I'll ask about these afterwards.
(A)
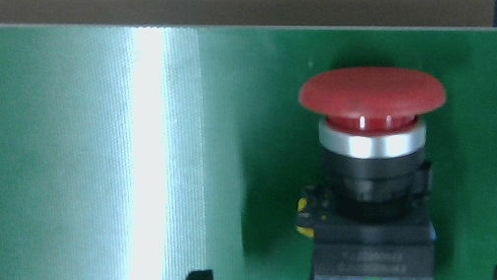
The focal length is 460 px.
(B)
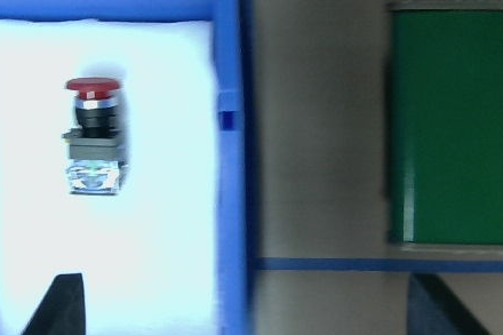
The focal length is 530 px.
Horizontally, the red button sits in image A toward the right.
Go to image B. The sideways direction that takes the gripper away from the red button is right.
